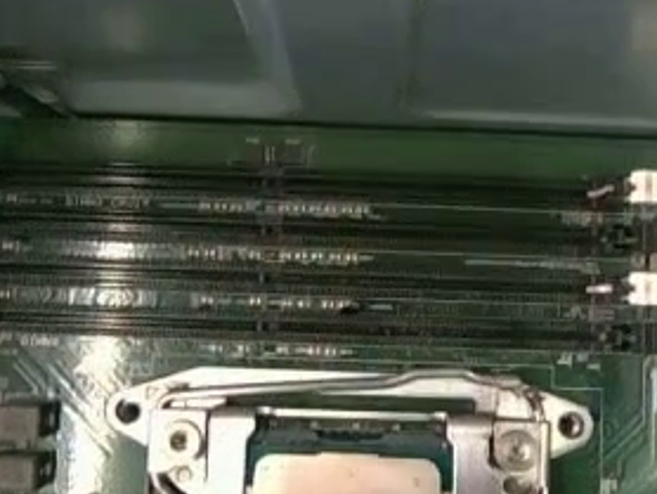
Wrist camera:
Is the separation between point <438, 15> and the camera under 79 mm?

No

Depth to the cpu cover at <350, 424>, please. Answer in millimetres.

198 mm

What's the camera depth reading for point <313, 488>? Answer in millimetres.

191 mm

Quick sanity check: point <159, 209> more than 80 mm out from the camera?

Yes

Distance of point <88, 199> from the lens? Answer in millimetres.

204 mm

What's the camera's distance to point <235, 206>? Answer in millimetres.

203 mm

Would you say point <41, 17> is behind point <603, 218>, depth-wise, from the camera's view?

No

